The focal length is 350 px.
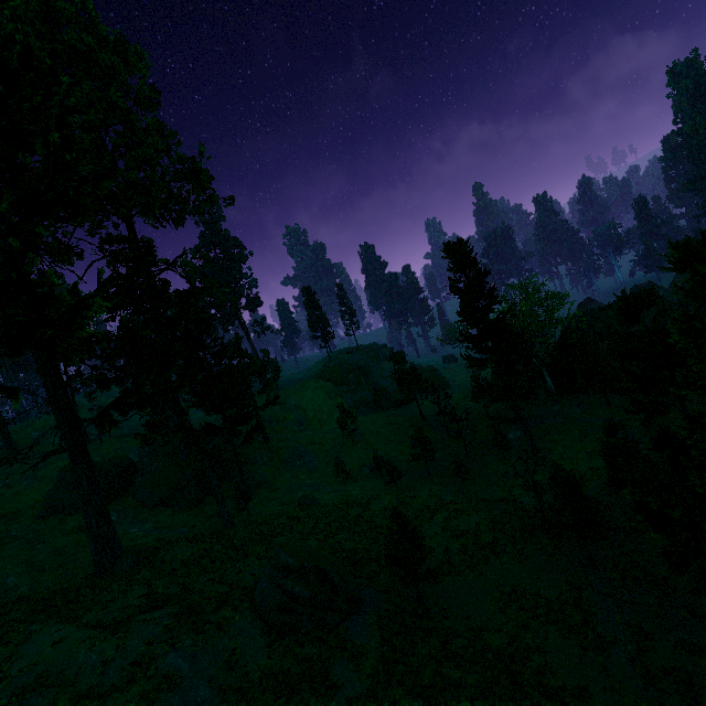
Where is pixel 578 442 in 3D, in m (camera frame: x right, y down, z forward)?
(23.51, 9.37, 36.78)

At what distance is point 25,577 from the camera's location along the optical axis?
27.8 metres

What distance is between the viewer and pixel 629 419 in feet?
119

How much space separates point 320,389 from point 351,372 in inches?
257

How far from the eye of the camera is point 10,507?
1480 inches

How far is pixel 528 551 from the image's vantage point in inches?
923

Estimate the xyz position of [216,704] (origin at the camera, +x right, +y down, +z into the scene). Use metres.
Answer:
(-5.93, 15.30, 15.38)

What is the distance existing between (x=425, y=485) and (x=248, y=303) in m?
55.2

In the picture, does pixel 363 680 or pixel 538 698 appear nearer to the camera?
pixel 538 698

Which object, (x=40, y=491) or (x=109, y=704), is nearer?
(x=109, y=704)

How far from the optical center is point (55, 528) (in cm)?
3422

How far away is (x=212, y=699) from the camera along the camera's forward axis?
15492 millimetres

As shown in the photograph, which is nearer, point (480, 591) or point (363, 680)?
point (363, 680)

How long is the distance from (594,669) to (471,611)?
626 centimetres

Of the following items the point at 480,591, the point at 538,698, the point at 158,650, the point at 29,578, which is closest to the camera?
the point at 538,698

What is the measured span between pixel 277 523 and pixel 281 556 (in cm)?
1352

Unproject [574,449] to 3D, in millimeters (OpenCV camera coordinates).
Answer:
(22674, 9895, 36188)

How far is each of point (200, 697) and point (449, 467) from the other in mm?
31643

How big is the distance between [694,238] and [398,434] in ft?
138

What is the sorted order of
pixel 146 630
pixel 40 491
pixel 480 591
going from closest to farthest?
1. pixel 146 630
2. pixel 480 591
3. pixel 40 491

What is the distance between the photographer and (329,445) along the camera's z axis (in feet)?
166

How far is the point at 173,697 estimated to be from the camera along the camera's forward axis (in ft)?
48.9

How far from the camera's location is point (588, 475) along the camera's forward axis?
31625 mm
